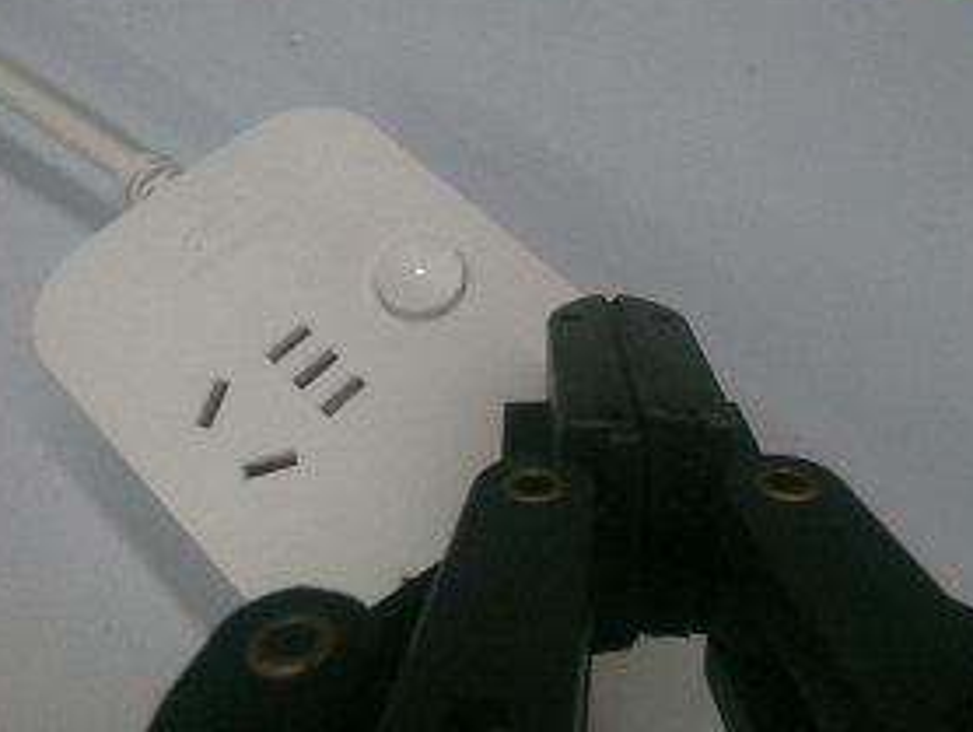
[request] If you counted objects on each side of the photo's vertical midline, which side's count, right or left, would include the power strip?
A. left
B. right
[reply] A
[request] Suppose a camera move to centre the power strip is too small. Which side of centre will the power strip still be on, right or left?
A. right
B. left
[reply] B
